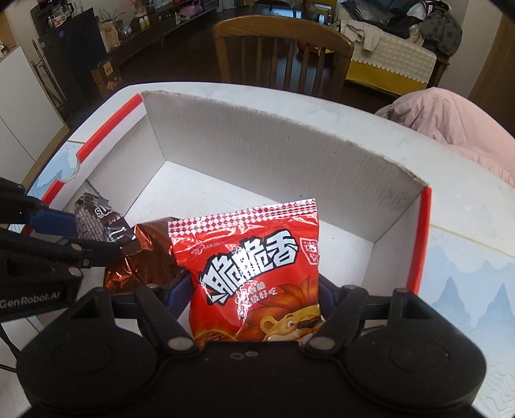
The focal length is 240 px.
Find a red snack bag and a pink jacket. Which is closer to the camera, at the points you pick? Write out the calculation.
Red snack bag: pixel (251, 261), depth ≈ 12.8 cm
Pink jacket: pixel (435, 112), depth ≈ 40.8 cm
Compare the depths: 12.8 < 40.8
Closer to the camera: red snack bag
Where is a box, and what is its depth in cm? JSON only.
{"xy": [158, 160], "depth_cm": 27.6}
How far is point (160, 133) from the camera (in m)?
0.245
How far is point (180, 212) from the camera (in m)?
0.255
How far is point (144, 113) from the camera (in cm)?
21.3
